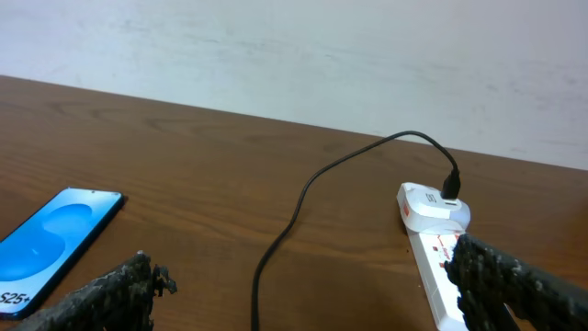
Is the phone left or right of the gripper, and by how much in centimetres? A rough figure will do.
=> About 24 cm left, I think.
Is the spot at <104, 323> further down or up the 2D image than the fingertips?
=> The spot at <104, 323> is further down in the 2D image.
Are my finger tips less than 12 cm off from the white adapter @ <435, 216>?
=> no
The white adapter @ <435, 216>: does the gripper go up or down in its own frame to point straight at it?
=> Go down.
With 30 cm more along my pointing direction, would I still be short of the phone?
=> no
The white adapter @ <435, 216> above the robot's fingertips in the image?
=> Yes.
